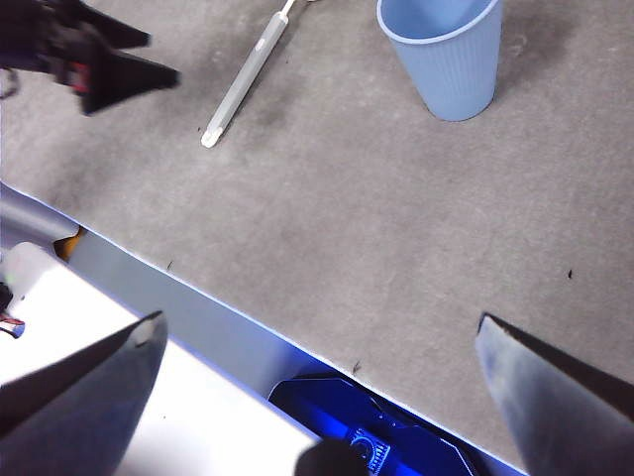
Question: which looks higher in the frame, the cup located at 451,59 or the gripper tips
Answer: The cup located at 451,59.

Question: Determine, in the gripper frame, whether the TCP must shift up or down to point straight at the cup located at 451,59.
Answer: Up.

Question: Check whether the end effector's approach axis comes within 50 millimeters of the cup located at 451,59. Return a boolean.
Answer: False

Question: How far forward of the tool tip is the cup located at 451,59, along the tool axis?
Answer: ~20.3 centimeters.

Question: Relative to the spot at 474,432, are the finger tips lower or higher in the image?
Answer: Higher.

